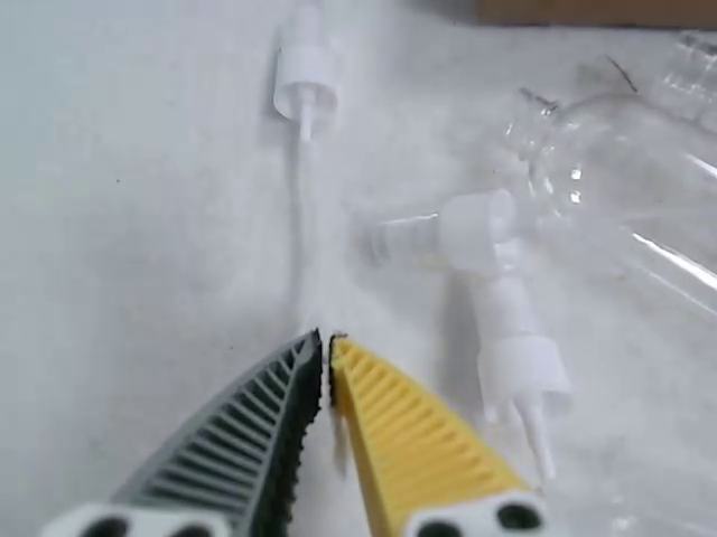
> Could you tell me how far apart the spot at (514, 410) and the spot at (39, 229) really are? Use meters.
0.195 m.
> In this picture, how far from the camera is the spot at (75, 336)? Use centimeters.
18.8 cm.
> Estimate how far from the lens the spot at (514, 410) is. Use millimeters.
132 mm.
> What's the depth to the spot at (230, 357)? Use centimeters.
17.1 cm.
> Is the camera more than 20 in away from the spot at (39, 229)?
No.
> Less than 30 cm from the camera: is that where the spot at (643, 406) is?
Yes.
